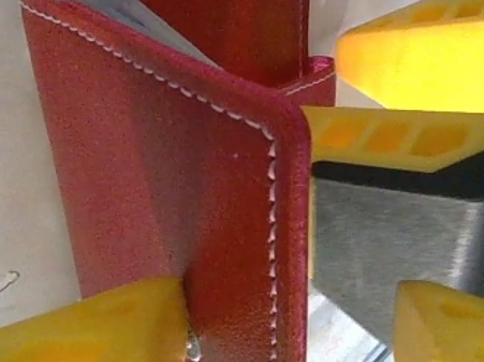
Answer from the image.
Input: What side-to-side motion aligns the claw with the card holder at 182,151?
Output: Roughly 0.015 m left.
